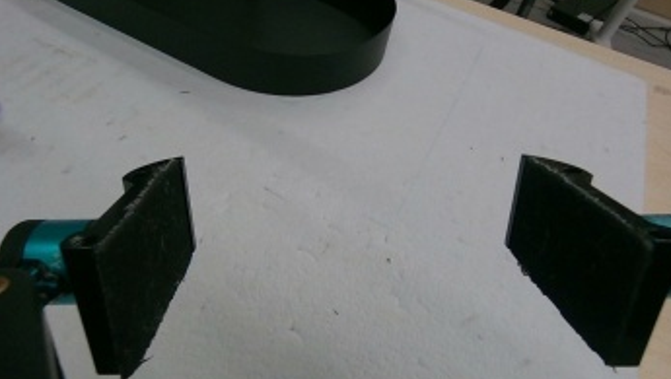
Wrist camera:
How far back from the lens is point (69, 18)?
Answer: 288 mm
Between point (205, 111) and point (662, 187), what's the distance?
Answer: 280 mm
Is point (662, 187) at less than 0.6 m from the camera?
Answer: yep
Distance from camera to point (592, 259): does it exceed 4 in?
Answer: nope
